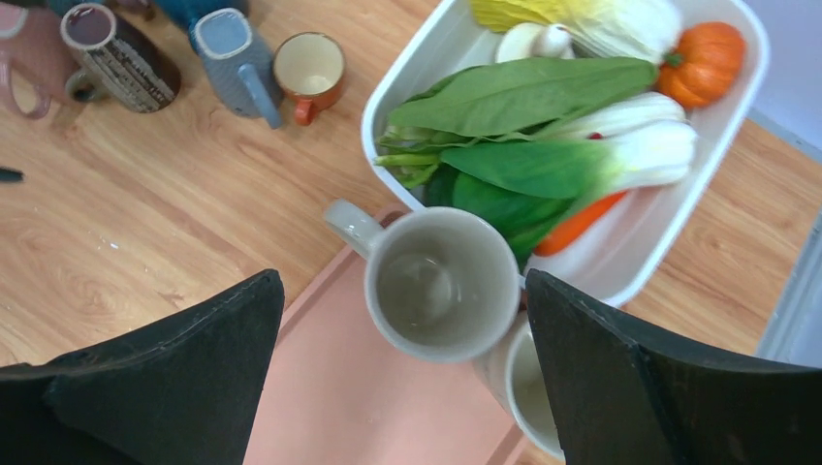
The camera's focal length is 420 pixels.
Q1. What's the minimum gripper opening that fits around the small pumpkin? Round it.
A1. 6 cm.

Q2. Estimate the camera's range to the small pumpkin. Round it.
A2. 39 cm.

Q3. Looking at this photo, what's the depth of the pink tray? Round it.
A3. 37 cm.

